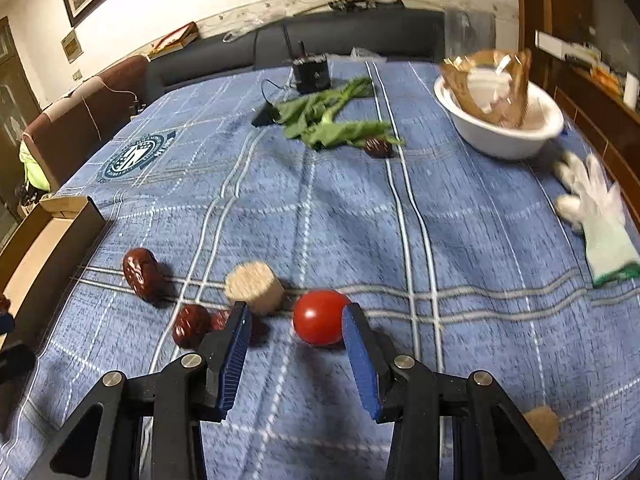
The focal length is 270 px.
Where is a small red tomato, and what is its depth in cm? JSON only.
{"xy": [318, 309], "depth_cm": 12.9}
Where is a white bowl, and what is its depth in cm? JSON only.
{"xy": [496, 141], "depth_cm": 18.5}
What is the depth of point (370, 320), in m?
0.136
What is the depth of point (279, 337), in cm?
14.7
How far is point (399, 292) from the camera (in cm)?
14.8
